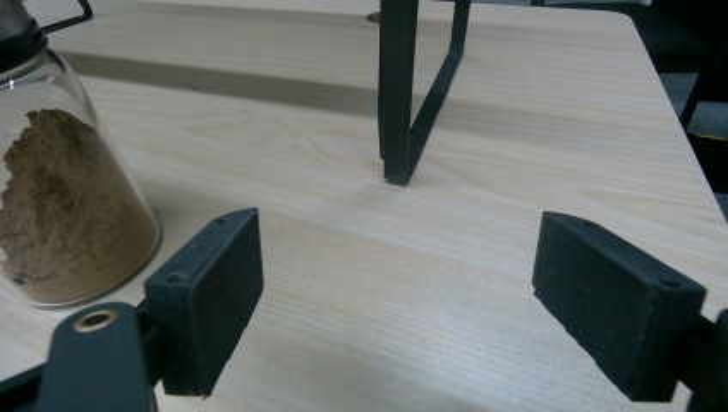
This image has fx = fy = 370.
Depth to the spot at pixel column 270, row 191, please. Answer in inches. Leave out the unit.
=> 4
Am I right that the spot at pixel column 632, row 175 is closer to the camera than the brown jar seen at column 64, row 206, or not?
=> Nope.
Depth-wise, the spot at pixel column 112, row 109 or the spot at pixel column 495, row 330: which comes first?
=> spot at pixel column 495, row 330
From the camera, how far is the spot at pixel column 485, row 263 in inches? Leave out the unit.
=> 3
What is the distance between the camera and the spot at pixel column 54, row 18 in inches? Leave out the unit.
=> 10
Does the gap between the lens and the spot at pixel column 42, row 359 exceed 1 in?
=> Yep.
